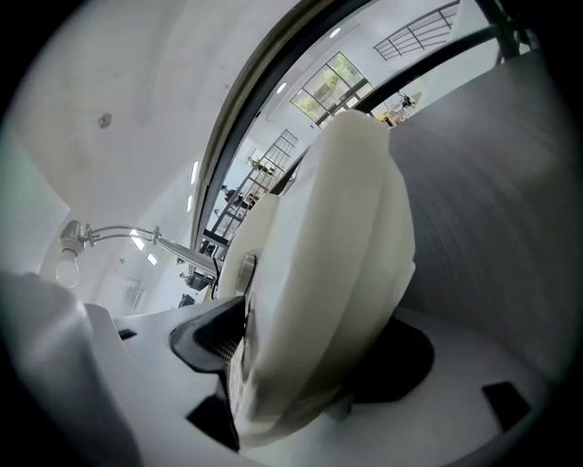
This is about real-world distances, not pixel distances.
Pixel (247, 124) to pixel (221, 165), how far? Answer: 14.9 centimeters.
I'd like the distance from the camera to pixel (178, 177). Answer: 223.4 centimeters.
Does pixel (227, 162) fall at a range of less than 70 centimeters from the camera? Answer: Yes.
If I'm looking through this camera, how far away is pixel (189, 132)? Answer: 245.5 centimeters.
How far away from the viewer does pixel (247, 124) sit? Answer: 26.3 centimeters.
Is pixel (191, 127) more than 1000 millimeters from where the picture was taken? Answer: Yes.
